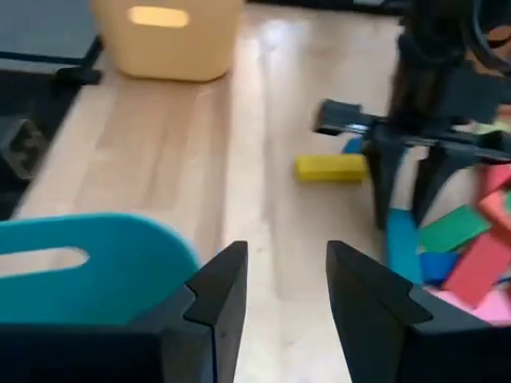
After a vertical cut through the gripper's center, which piece, right or left, should I keep to hold on to the green block at pixel (462,223)?
1. left
2. right
2. right
Would the yellow bin at pixel (169,37) sit on the right once the photo is rotated through 180 degrees?
1. no
2. yes
2. yes
